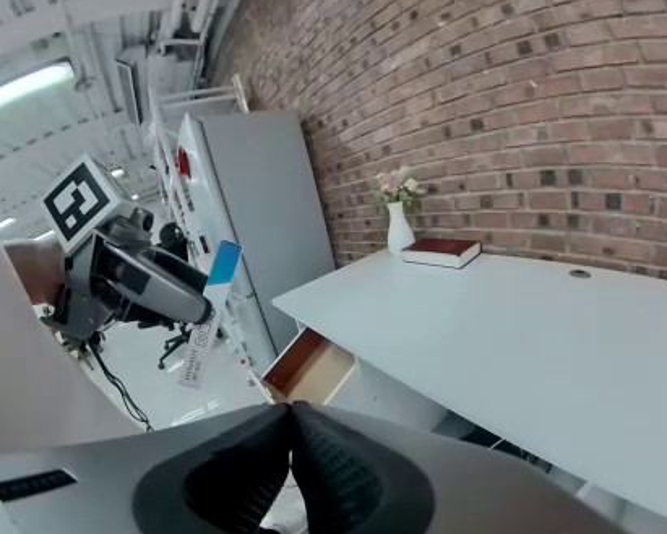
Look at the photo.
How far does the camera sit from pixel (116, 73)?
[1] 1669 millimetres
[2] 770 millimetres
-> [1]
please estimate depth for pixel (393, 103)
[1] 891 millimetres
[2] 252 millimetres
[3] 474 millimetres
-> [1]
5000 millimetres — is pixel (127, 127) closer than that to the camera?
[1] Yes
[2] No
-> [1]
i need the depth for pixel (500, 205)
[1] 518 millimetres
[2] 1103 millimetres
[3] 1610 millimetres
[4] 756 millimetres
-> [4]
